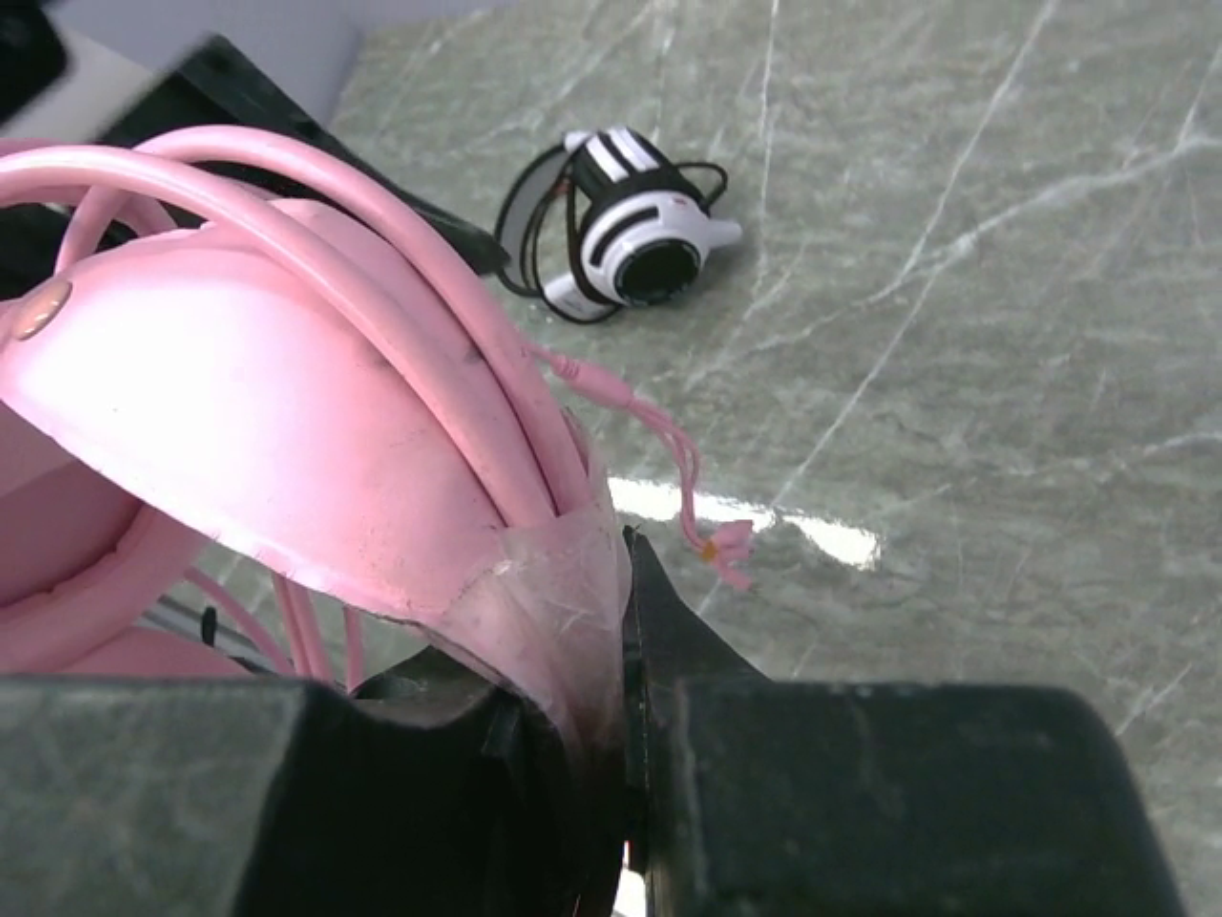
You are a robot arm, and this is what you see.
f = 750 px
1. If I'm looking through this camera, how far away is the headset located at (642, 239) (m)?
Its depth is about 0.521 m.
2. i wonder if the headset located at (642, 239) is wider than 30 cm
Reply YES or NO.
NO
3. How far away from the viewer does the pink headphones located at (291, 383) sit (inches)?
The depth is 3.3 in.
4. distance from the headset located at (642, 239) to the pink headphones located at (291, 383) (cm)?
About 46.2 cm, straight-line.
